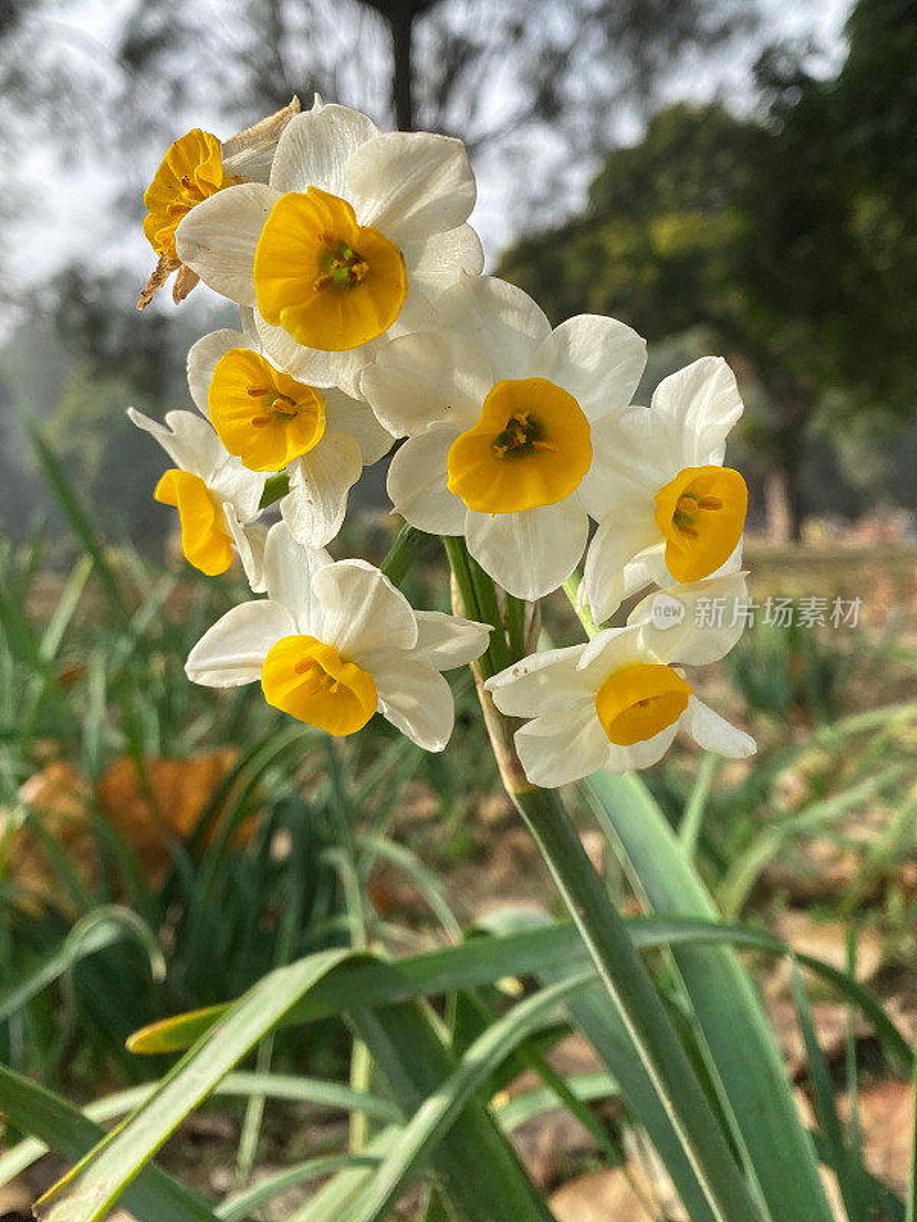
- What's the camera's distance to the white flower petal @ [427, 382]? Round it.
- 5 inches
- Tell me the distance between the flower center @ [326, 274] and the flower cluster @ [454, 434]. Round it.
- 1 inch
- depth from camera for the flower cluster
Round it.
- 5 inches
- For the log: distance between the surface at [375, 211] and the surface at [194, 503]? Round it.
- 2 inches
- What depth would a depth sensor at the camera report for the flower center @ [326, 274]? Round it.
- 5 inches
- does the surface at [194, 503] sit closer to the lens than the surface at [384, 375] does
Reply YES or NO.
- NO
